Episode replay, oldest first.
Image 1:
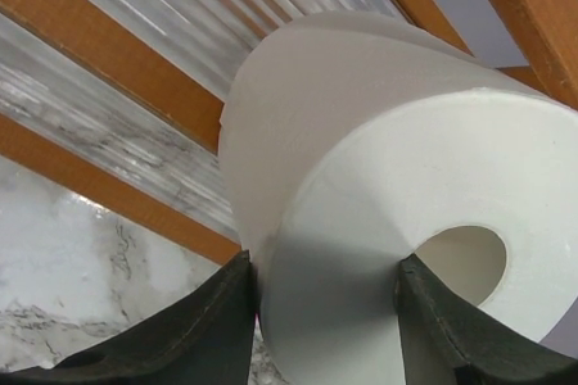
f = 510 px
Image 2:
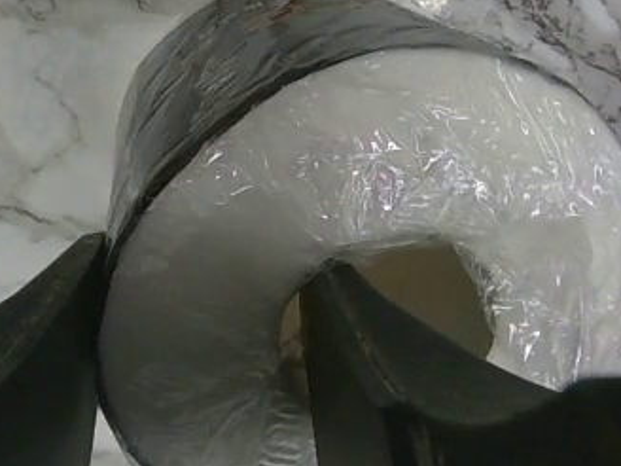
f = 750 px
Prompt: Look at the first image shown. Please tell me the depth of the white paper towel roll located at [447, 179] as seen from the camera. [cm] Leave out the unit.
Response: 12.5

